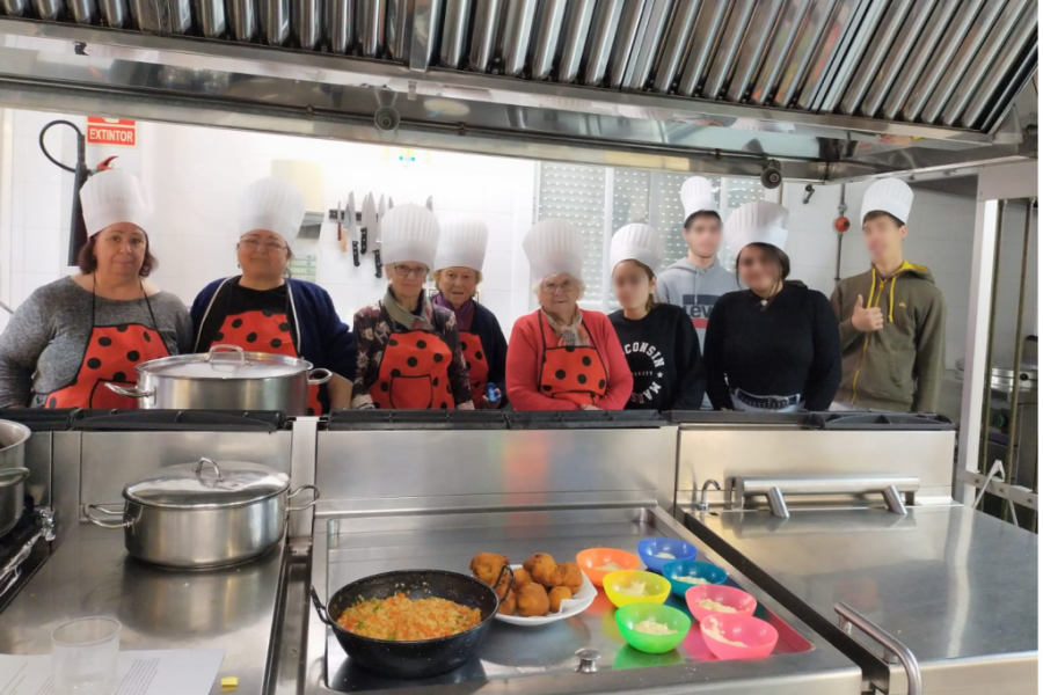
What's the distance from my viewpoint to the white plate (m)? Return JSON.
Answer:
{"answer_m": 1.65}
What's the real length of the pink plastic bowl at (738, 633), longest dimension (m)? Return JSON.
Answer:
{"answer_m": 0.13}
Length of the aluminum pot at (204, 513) (m)? Return JSON.
Answer:
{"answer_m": 0.39}
How long is the green plastic bowl at (657, 615), measured along its longest visible side (m)? Return JSON.
Answer:
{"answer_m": 0.12}
From the image, estimate how long the pot lid at (226, 364) really is. Report lengths in m. Return JSON.
Answer:
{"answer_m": 0.39}
